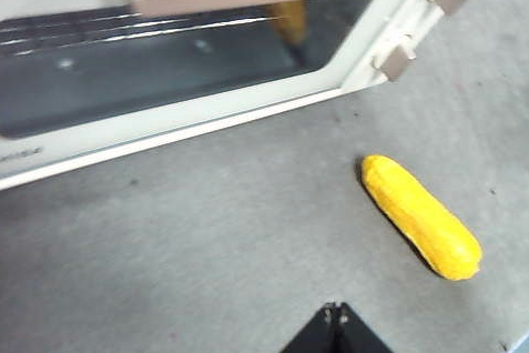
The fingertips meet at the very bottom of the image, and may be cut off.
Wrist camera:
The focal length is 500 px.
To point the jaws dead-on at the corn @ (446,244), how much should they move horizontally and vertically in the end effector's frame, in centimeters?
9.0 centimeters to the right / 9.5 centimeters down
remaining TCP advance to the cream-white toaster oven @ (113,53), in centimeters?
About 25.1 centimeters
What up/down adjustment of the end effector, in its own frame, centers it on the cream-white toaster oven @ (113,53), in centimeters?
5.5 centimeters up
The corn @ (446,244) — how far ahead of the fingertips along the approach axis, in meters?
About 0.276 meters
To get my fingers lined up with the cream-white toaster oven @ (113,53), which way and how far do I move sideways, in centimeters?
14.9 centimeters to the left
